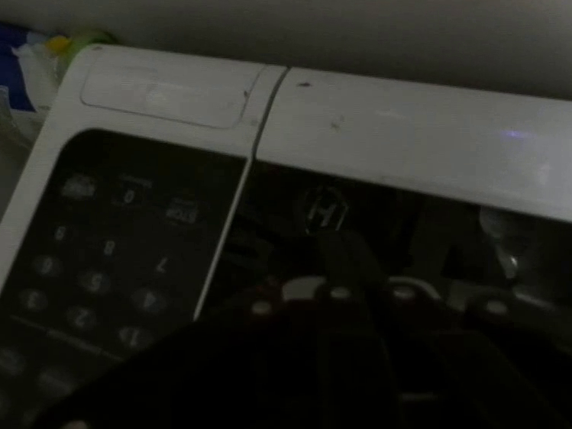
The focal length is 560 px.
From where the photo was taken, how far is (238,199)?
0.193m

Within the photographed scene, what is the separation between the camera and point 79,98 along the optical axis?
21.9 cm

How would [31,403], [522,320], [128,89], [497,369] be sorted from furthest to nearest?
[128,89] > [31,403] > [522,320] > [497,369]

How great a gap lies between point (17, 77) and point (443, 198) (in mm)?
225

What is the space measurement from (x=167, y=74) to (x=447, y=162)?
0.108 meters

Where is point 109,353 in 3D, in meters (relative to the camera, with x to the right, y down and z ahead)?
(-0.060, 0.047, 0.186)

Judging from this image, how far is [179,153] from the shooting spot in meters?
0.203

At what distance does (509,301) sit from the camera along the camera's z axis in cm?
12.6

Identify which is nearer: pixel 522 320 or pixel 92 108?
pixel 522 320

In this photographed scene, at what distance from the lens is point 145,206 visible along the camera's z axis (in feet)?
0.654

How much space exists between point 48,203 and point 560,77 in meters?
0.195

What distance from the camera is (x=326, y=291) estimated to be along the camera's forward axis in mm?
130

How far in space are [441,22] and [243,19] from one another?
0.077 metres

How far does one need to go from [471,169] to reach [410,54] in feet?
0.208

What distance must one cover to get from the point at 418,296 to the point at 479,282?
0.056m

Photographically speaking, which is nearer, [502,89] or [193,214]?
[193,214]

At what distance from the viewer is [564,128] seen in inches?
6.94

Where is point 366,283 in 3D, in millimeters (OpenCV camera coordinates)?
(19, 17, 138)

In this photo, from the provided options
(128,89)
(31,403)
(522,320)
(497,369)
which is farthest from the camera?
(128,89)

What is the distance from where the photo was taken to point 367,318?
11.8 centimetres

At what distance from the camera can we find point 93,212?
20.3cm

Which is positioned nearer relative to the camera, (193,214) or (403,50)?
(193,214)

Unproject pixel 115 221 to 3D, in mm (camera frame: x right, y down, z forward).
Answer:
(-62, 3, 200)
